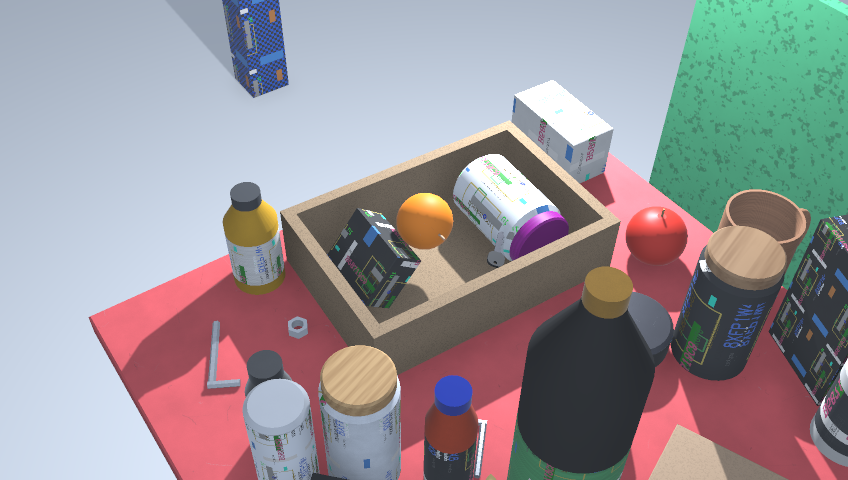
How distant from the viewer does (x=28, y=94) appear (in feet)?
8.841

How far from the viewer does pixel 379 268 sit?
908mm

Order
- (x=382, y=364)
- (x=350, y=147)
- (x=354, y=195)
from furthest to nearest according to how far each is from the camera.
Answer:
(x=350, y=147)
(x=354, y=195)
(x=382, y=364)

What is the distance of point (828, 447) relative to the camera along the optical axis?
0.820 meters

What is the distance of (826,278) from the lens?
0.818m

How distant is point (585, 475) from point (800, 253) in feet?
2.622

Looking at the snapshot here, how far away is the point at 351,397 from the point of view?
2.268 ft

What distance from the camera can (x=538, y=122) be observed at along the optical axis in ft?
3.533

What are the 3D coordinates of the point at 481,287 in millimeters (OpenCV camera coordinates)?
(56, 46, 869)

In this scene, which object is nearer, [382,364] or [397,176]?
[382,364]

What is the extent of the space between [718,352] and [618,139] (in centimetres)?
180.0

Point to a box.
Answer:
[373,258]

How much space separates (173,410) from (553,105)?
565mm

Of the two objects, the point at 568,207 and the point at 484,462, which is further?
the point at 568,207

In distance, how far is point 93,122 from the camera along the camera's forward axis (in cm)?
260.4

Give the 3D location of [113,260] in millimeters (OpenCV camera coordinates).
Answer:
(-776, 51, 2221)

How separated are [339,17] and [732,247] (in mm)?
2410

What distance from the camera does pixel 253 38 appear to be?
2.560 metres
